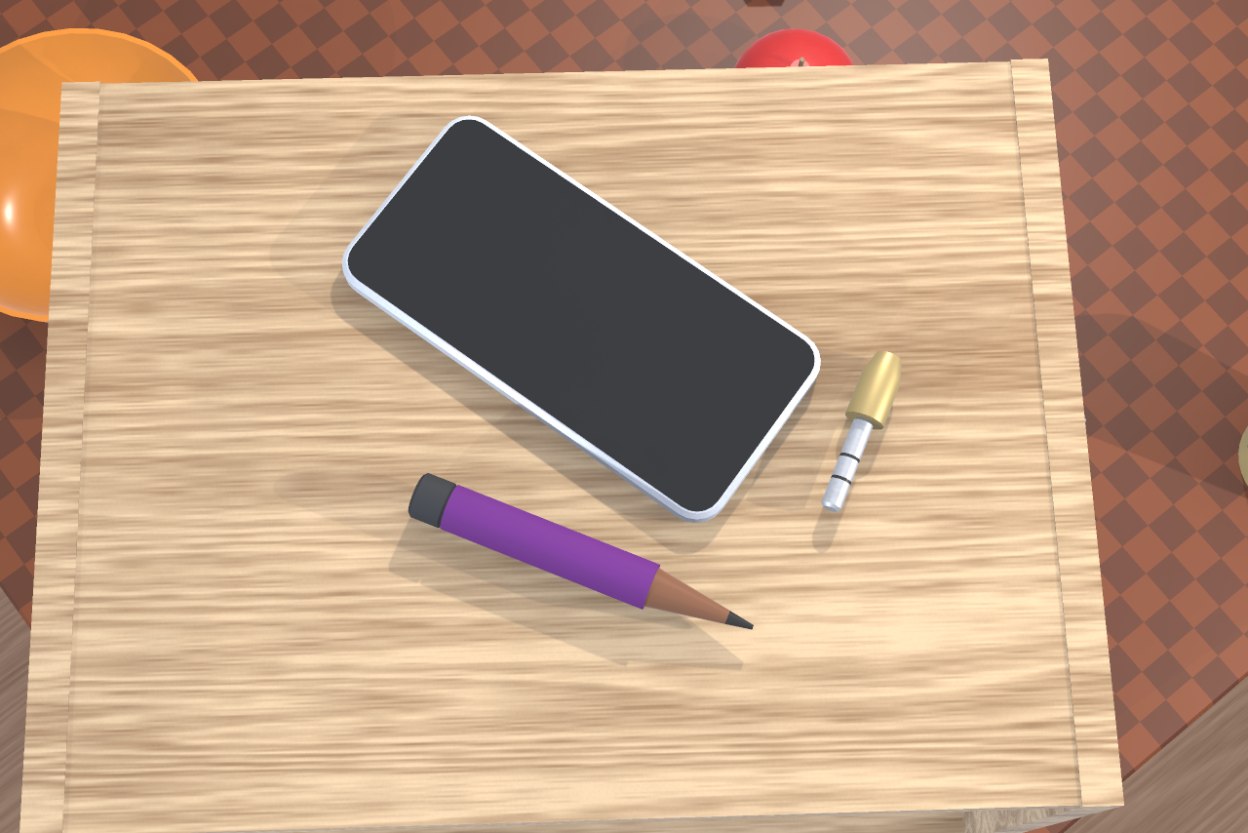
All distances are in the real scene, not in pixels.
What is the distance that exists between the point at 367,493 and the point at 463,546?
0.034 metres

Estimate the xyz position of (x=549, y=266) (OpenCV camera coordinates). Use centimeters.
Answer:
(-2.3, -4.7, 58.2)

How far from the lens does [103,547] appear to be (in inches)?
22.24

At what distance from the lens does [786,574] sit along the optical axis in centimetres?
56.5

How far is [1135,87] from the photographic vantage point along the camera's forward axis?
1.034 meters

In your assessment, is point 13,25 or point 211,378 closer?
point 211,378

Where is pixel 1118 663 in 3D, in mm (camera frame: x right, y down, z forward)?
(252, 126, 946)

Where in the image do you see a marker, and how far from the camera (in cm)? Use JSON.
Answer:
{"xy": [560, 550], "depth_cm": 55.1}

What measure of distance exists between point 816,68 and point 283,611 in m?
0.245

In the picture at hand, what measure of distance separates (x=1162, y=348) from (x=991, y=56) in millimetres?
190

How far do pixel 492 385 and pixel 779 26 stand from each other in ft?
1.727

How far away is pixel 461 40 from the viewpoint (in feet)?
3.406

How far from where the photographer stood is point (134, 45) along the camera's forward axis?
0.978 metres

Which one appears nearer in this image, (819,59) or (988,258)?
(988,258)

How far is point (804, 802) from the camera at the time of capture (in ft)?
1.791

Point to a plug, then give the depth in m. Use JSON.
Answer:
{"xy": [865, 418], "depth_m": 0.569}

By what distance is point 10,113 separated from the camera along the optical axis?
0.998 m

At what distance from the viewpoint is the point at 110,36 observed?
0.977 m

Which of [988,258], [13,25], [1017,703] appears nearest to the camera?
[1017,703]
